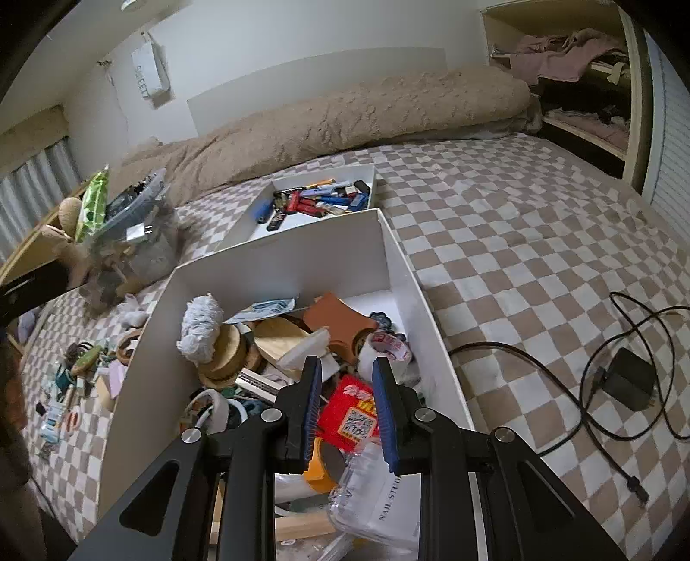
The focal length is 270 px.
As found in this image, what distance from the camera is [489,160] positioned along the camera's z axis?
57.7 cm

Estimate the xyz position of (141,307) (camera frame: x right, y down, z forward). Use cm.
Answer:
(-44.9, 1.9, 45.3)

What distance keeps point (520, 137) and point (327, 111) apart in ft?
2.21

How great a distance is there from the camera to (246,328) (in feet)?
1.00

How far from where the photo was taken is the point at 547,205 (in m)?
0.40

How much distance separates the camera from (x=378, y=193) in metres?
0.54

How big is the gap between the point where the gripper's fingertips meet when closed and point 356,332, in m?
0.12

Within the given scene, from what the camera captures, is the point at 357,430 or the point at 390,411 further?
the point at 357,430

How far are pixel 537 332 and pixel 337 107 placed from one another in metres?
0.82

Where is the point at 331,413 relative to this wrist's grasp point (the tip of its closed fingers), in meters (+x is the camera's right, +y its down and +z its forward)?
(-0.013, 0.049, 0.058)

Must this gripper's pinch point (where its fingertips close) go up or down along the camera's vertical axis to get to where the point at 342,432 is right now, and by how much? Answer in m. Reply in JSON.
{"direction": "down", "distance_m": 0.060}

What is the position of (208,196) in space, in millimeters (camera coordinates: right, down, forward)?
(-501, -366, 816)

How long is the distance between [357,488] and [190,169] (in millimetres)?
1079

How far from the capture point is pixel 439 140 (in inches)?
28.47

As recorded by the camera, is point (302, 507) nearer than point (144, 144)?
Yes

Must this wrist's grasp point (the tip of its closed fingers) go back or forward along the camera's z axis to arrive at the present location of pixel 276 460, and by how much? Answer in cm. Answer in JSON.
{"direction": "back", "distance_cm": 6.3}

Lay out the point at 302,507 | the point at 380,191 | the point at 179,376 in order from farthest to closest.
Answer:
1. the point at 380,191
2. the point at 179,376
3. the point at 302,507

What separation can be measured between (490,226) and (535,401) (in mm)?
299

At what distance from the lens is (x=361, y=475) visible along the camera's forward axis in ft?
0.49

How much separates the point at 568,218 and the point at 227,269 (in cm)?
58.0

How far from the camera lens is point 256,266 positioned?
30.5cm

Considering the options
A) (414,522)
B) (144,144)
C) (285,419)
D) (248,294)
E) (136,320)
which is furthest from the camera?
(144,144)

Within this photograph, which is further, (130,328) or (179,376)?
(130,328)

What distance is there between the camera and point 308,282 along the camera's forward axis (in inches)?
12.82

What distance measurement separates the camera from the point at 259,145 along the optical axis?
29.92 inches

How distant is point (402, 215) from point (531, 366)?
13.39 inches

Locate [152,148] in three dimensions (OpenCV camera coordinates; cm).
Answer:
(-90.1, -69.2, 83.6)
